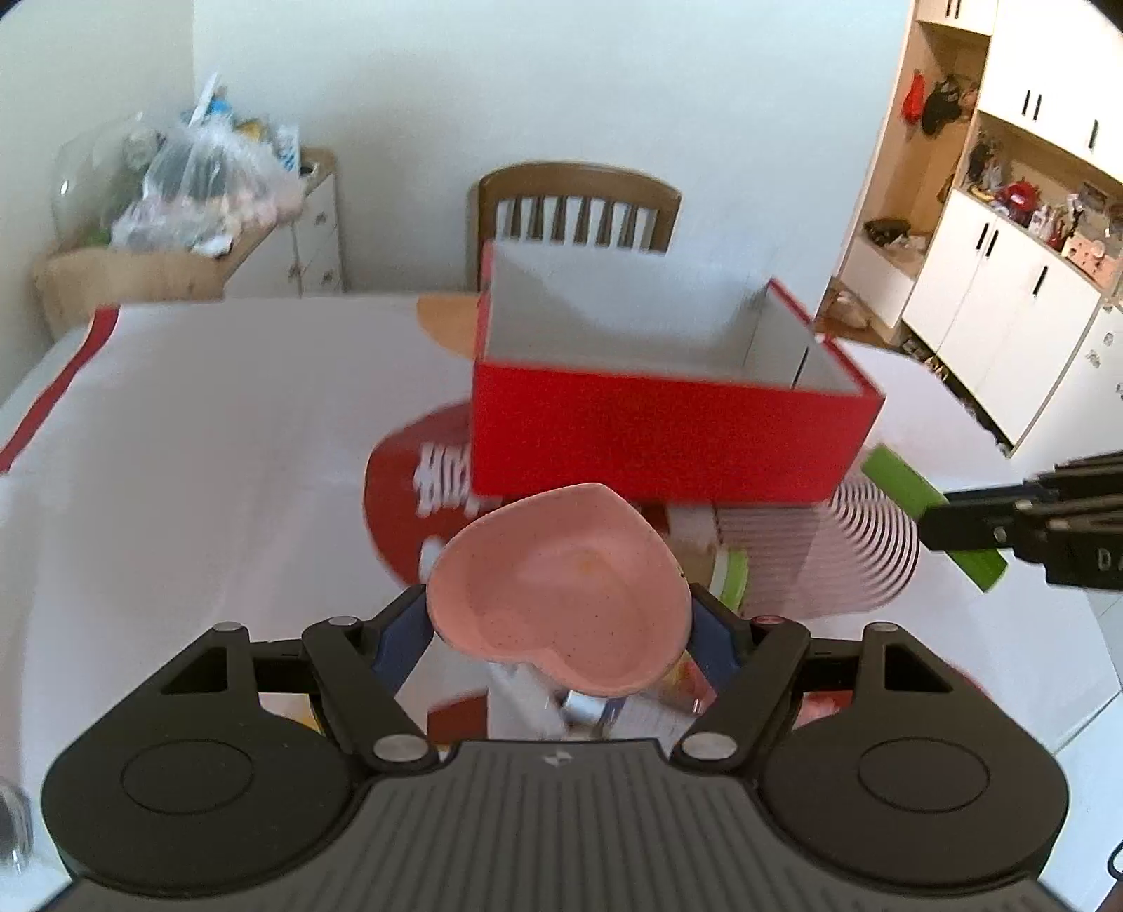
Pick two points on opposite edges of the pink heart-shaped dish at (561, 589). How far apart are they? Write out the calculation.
Real size: about 6.9 cm
Edge pixels: (448, 543), (691, 621)
Apparent size = sqrt((691 - 448)^2 + (621 - 543)^2) = 255 px
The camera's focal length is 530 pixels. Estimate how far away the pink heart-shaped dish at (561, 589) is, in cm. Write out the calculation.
Depth = focal length * real size / apparent size = 530 * 6.9 / 255 = 14.3 cm
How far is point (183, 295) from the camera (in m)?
0.503
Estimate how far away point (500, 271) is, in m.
0.438
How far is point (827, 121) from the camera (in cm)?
92.5
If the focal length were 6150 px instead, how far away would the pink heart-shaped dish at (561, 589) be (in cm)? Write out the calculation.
Depth = focal length * real size / apparent size = 6150 * 6.9 / 255 = 166.4 cm
